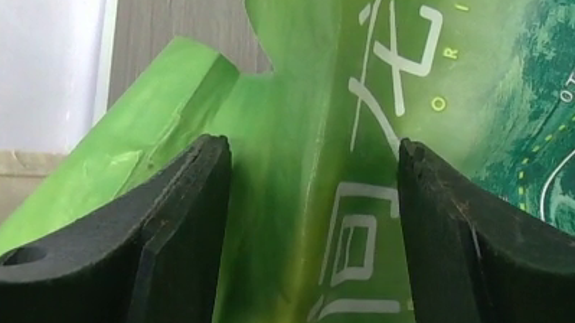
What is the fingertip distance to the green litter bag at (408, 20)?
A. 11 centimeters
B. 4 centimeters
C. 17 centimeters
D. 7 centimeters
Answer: B
